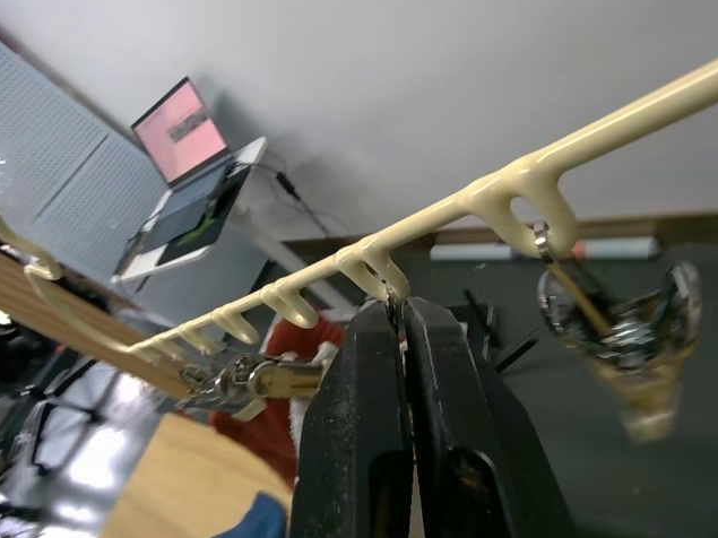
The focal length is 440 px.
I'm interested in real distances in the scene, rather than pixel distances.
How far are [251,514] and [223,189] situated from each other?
786 millimetres

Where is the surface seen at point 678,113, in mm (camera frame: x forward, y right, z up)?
(63, 46, 22)

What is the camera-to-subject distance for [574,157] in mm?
72

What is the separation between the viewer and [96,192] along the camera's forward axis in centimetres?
151.4

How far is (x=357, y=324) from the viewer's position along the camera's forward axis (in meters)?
0.082

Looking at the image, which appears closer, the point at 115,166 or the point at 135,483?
the point at 135,483

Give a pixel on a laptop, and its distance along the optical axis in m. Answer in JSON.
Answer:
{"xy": [183, 133], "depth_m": 1.233}

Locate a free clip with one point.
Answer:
(612, 326)

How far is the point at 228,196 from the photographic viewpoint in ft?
3.447

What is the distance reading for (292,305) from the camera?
123 mm

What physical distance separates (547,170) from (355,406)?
0.051m

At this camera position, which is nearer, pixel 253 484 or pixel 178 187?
pixel 253 484

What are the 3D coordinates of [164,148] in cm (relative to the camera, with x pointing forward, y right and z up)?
(130.2, -57.8, 35.8)

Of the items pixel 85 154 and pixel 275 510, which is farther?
pixel 85 154

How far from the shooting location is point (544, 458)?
0.061m

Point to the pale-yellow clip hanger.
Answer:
(631, 116)

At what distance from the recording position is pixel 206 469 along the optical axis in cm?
52.6

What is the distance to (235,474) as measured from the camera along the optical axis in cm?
49.3

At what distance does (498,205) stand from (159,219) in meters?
1.374

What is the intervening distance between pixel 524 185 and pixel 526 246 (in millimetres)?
20
